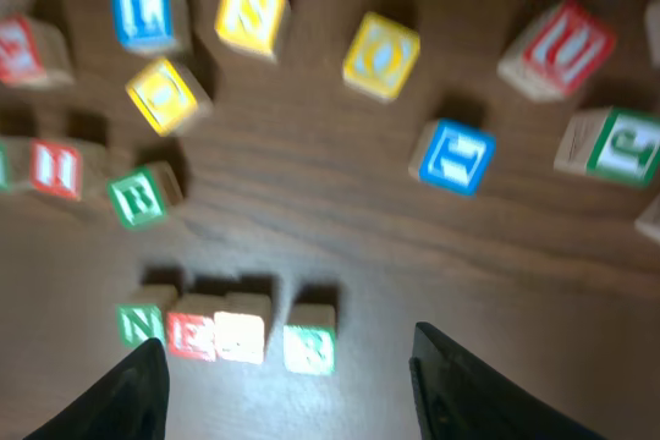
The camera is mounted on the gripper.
- If someone pokes the left side of the blue cube at column 152, row 20 from the camera's perspective, does it slide farther or closer with respect to the yellow-topped cube at column 252, row 20?
= closer
- Nudge the yellow-topped cube at column 252, row 20 a little leftward in the picture: are the yellow-faced cube at column 383, row 55 and the yellow-topped cube at column 252, row 20 then further apart or closer together?
= further apart
- Gust hitting the blue cube at column 152, row 20 on its outward-facing side: would it move right or left in the photo?
= right
- In a sideways sweep starting at the far right edge of the camera view, does the gripper line up with the yellow-faced cube at column 383, row 55 before or after its current spot?
= before
